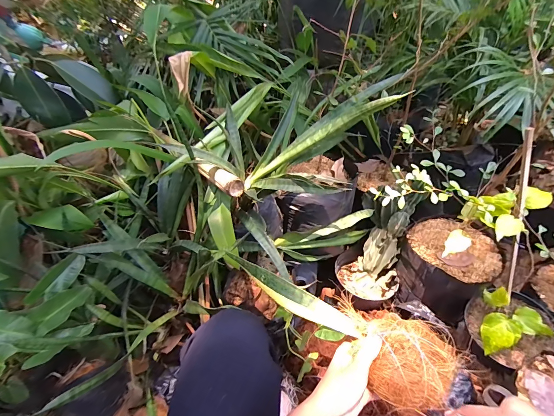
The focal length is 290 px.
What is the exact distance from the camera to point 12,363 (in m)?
0.61

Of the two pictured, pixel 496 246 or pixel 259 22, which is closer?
pixel 496 246

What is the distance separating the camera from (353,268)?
86.2 cm

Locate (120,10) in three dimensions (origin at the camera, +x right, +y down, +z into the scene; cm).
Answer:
(-97.5, -123.3, 182.1)

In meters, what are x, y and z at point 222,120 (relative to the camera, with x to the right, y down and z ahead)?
(-0.132, -0.212, 0.704)

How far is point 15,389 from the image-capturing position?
59.6cm

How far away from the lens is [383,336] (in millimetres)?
363

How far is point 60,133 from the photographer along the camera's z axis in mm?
775

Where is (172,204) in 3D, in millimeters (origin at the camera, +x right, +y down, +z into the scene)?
(-251, -9, 703)

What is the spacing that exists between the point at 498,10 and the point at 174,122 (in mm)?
922

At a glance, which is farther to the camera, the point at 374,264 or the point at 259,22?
the point at 259,22

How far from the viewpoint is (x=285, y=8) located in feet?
3.88

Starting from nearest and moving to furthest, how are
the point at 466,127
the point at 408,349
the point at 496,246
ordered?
the point at 408,349
the point at 496,246
the point at 466,127

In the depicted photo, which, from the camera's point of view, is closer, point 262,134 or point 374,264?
point 374,264

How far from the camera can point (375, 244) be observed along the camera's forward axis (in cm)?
81.8

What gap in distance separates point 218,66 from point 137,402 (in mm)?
891

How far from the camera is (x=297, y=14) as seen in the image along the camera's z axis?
1071 millimetres

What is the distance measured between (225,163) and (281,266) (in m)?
0.23

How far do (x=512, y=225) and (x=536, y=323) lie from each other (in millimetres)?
249

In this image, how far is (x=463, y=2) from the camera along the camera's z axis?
2.603 ft

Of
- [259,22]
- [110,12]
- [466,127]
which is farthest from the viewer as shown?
[110,12]

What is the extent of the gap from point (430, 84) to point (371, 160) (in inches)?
11.33

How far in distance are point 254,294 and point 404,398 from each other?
1.370ft
